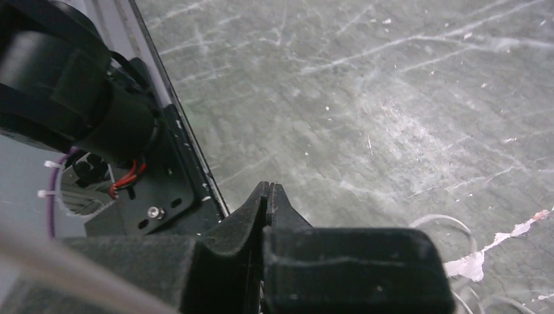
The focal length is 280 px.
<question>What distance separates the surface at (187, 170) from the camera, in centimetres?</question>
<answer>approx. 25.9 centimetres</answer>
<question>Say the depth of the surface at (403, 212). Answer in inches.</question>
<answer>approx. 8.0 inches</answer>
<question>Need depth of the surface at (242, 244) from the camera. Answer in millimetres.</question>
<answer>approx. 68 millimetres</answer>
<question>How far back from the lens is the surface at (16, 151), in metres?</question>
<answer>approx. 0.333 metres</answer>
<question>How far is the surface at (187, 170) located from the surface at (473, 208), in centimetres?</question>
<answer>approx. 22.8 centimetres</answer>
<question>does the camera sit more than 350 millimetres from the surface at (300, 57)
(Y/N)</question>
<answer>N</answer>
